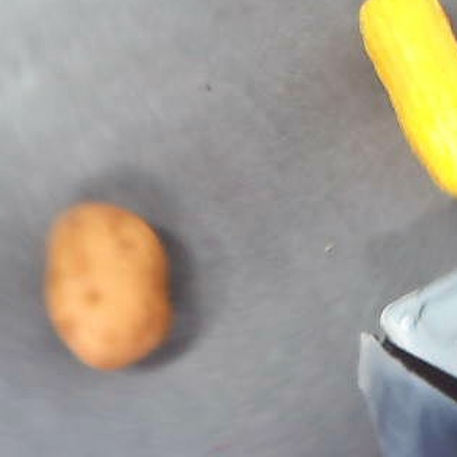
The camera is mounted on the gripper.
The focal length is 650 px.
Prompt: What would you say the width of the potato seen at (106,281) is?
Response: 0.065 metres

